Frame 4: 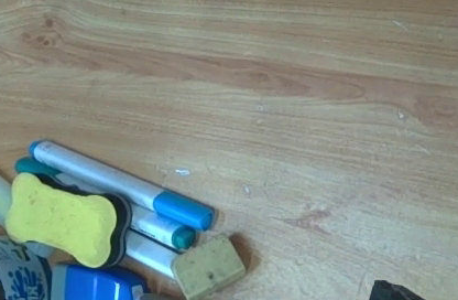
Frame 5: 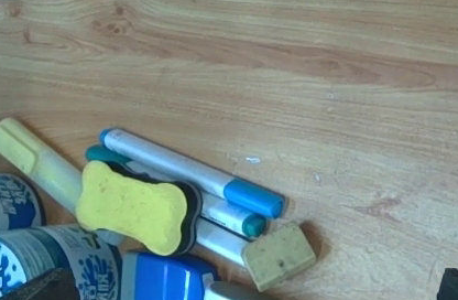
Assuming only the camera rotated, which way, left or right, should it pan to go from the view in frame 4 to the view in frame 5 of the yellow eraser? Left
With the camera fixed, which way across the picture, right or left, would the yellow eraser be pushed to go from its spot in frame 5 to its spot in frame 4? Left
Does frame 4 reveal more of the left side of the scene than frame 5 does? No
